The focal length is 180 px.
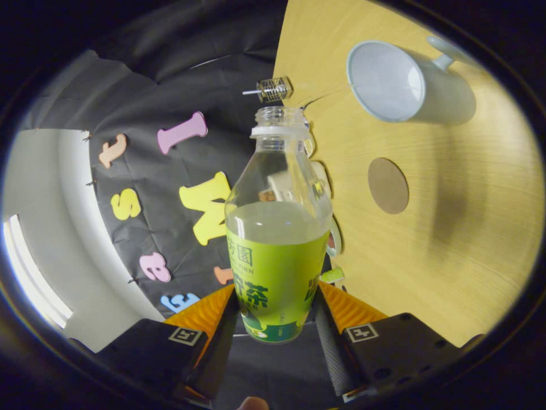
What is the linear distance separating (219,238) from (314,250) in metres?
0.835

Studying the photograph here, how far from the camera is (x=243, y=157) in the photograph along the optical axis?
76.9cm

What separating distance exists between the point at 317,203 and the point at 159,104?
3.567 ft

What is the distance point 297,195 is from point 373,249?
43.8 centimetres

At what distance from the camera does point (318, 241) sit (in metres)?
0.089

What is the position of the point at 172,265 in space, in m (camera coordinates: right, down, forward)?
(-0.599, 0.406, 0.907)

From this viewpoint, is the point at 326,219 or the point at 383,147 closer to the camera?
the point at 326,219

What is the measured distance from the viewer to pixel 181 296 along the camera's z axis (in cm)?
94.8

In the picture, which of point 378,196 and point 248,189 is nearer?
point 248,189

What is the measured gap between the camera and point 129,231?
2.837ft

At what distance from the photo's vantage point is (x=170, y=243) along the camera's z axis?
34.52 inches

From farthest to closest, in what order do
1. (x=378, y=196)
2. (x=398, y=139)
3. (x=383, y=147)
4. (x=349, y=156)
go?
(x=349, y=156) → (x=378, y=196) → (x=383, y=147) → (x=398, y=139)

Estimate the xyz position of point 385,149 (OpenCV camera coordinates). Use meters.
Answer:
(0.181, -0.104, 0.241)

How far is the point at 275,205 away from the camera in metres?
0.083

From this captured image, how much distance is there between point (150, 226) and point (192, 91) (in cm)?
86.3

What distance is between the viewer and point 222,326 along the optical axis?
0.078 m

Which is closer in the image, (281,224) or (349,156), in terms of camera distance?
(281,224)

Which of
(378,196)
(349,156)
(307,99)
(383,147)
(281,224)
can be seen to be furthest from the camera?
(307,99)

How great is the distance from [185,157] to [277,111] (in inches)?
32.88

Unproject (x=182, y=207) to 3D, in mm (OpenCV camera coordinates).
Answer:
(-447, 13, 833)

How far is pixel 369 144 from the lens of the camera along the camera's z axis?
0.924 feet

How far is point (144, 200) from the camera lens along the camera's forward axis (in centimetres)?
82.4

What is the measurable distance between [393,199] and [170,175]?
907mm
